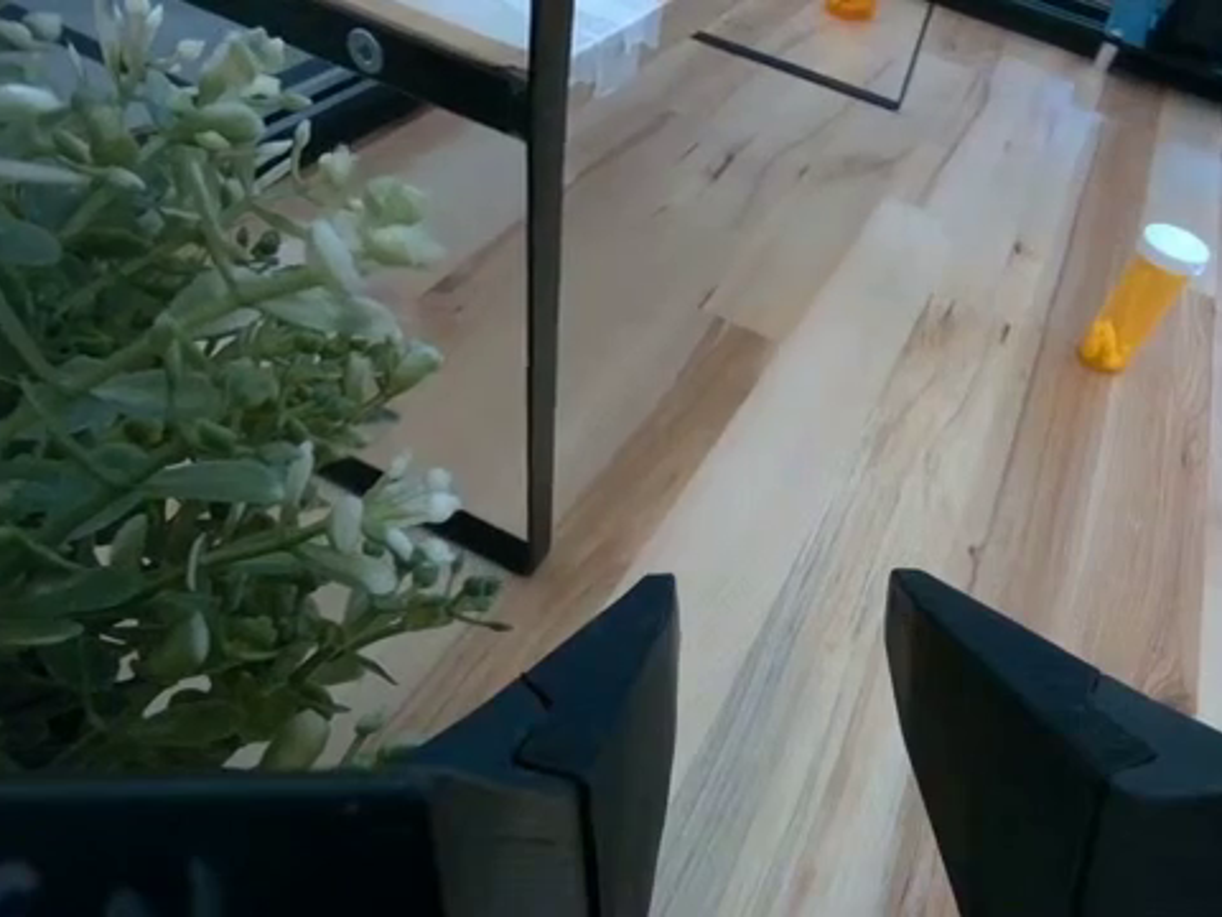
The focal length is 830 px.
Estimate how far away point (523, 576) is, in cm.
24.5
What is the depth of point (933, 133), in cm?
49.8
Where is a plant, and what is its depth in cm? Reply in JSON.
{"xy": [133, 368], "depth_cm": 8.8}
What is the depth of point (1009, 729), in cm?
7.1
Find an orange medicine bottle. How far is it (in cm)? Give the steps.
Location: (1169, 258)
Endpoints: (1108, 370), (1185, 229)
Apparent span = sqrt((1185 - 1108)^2 + (370 - 229)^2) = 161 px
Physical span ≈ 6.4 cm
Depth = focal length * physical span / apparent span = 830 * 6.4 / 161 = 33.0 cm
